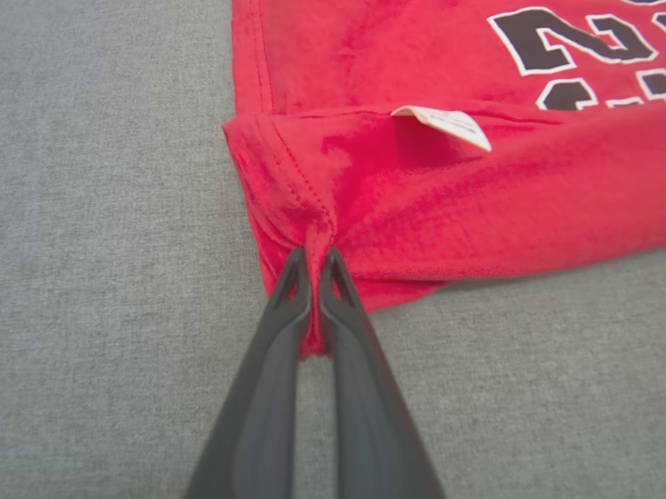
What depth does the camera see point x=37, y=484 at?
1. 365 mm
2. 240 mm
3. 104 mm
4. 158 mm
3.
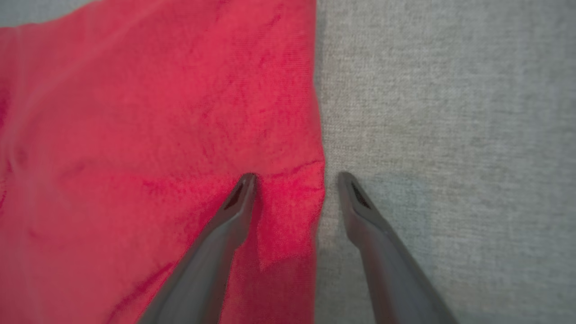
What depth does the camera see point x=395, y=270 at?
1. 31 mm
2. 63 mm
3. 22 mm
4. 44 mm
2.
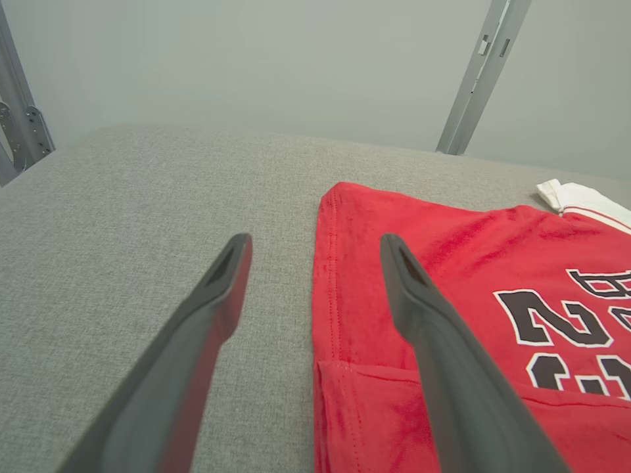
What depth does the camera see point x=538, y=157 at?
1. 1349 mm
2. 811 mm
2.
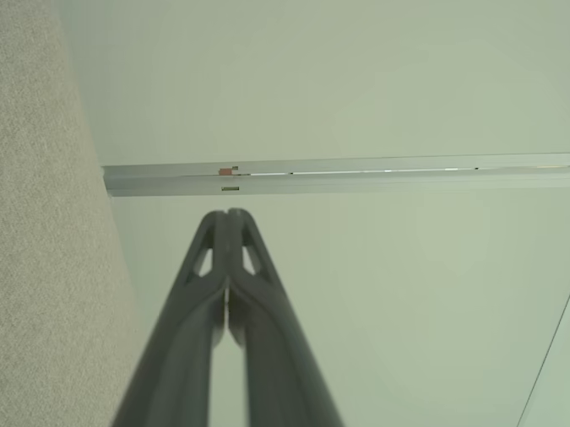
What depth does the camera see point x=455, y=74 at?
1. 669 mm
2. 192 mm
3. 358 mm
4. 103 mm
1.
